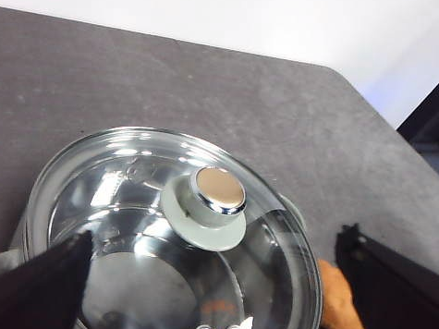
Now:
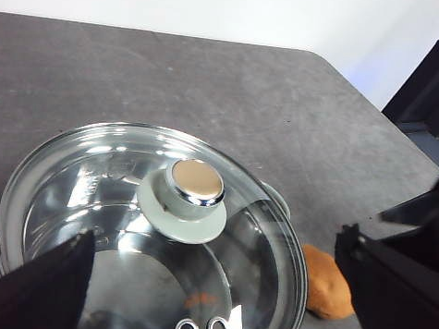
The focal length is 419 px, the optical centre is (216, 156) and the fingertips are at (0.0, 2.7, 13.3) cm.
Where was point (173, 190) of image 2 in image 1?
[196, 197]
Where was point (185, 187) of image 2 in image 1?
[208, 194]
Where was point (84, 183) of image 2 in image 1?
[107, 184]
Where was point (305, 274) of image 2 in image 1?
[320, 288]
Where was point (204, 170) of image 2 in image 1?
[227, 179]
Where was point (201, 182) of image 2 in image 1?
[223, 190]
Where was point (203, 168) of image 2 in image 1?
[227, 177]
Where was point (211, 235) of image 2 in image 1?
[231, 243]
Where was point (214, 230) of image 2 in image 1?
[234, 238]
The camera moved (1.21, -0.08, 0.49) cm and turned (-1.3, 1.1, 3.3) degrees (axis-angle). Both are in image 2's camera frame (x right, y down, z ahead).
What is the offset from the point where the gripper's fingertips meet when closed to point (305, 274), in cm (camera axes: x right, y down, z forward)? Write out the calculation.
Same point in image 1: (320, 288)
Lens distortion: small
Without the rotation = (320, 288) rotated by (1.3, -1.1, -3.3) degrees = (318, 271)
Disparity in x = 318 - 305 = 13 px
Pixels from centre = 318 - 216 = 102 px
Depth = (focal length · move right - pixels from centre · move ahead) / disparity = (419 · 1.21 - 102 · 0.49) / 13 = (506.99 - 49.98) / 13 = 457.01 / 13 = 35.2 cm
Right of the camera = (x - centre x) · depth / focal length = (305 - 216) · 35.2 / 419 = 7.5 cm
Down from the camera = (y - centre y) · depth / focal length = (274 - 156) · 35.2 / 419 = 9.9 cm
Offset = (right, down, depth) - fingertips = (7.5, 9.9, 35.2) - (0.0, 2.7, 13.3) = (7.5, 7.2, 21.9) cm
Between the fingers? no
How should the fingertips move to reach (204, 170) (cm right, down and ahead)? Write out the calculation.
Same point in image 1: (227, 179)
Lens distortion: small
Without the rotation = (227, 179) rotated by (1.3, -1.1, -3.3) degrees = (220, 169)
Disparity in x = 220 - 204 = 16 px
Pixels from centre = 220 - 216 = 4 px
Depth = (focal length · move right - pixels from centre · move ahead) / disparity = (419 · 1.21 - 4 · 0.49) / 16 = (506.99 - 1.96) / 16 = 505.03 / 16 = 31.6 cm
Right of the camera = (x - centre x) · depth / focal length = (204 - 216) · 31.6 / 419 = -0.9 cm
Down from the camera = (y - centre y) · depth / focal length = (170 - 156) · 31.6 / 419 = 1.1 cm
Offset = (right, down, depth) - fingertips = (-0.9, 1.1, 31.6) - (0.0, 2.7, 13.3) = (-0.9, -1.6, 18.3) cm
Between the fingers? no
